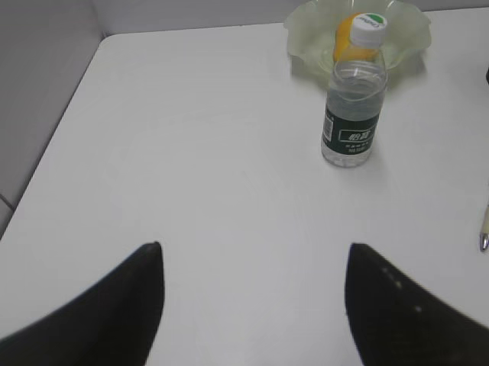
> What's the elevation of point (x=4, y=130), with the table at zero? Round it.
6 cm
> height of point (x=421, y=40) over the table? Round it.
4 cm
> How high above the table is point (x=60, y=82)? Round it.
3 cm
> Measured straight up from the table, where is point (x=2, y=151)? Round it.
5 cm
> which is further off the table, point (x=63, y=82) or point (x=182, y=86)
Point (x=63, y=82)
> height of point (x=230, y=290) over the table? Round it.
0 cm
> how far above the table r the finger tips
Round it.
23 cm
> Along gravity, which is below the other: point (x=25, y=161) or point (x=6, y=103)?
Point (x=25, y=161)
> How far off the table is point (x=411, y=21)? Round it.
4 cm
